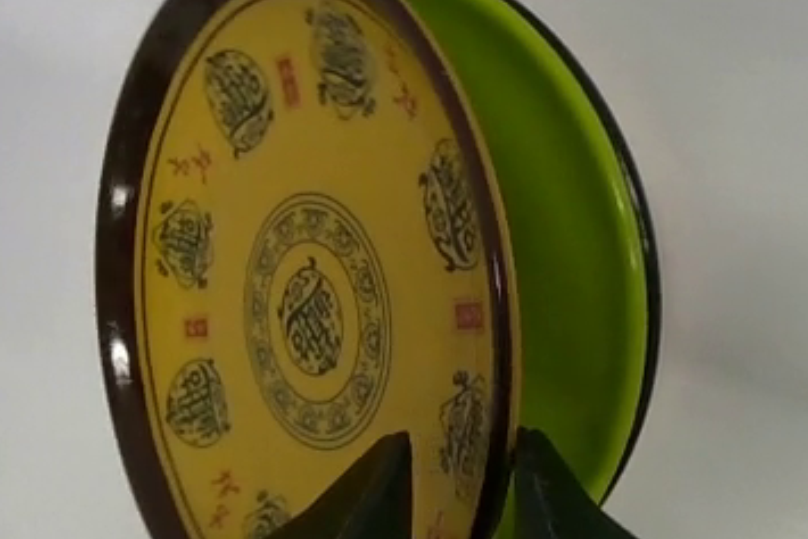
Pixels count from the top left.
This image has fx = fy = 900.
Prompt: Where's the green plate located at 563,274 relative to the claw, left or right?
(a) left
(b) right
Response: b

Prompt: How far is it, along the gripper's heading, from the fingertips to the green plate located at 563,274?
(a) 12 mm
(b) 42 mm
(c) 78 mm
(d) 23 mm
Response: b

